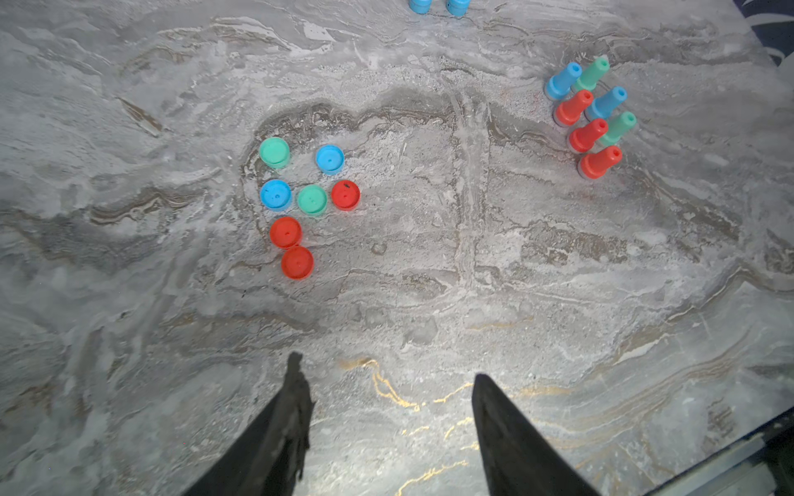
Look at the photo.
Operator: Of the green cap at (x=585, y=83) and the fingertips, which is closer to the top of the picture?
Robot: The green cap at (x=585, y=83) is nearer the top of the picture than the fingertips.
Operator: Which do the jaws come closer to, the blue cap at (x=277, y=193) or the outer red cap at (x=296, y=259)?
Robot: The outer red cap — that one's closer.
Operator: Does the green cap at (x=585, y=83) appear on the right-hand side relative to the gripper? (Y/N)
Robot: Y
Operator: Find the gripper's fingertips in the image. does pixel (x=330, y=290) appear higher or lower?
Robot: Pixel (x=330, y=290) is higher in the image.
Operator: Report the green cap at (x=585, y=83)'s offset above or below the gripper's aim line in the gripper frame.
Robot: Roughly 3.4 inches up.
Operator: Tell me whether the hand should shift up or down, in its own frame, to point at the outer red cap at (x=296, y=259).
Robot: You'd move down.
